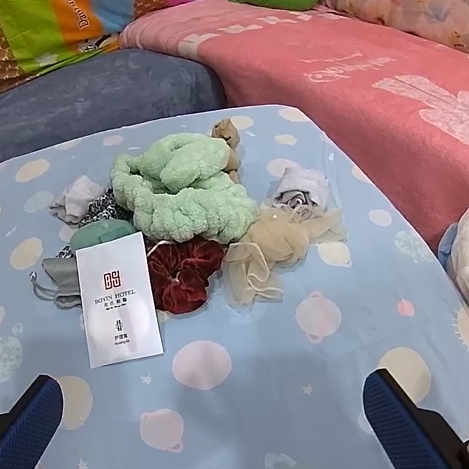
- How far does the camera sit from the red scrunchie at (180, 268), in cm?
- 32.7 cm
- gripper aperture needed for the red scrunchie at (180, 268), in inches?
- 2.4 in
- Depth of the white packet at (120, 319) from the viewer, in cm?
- 30.9 cm
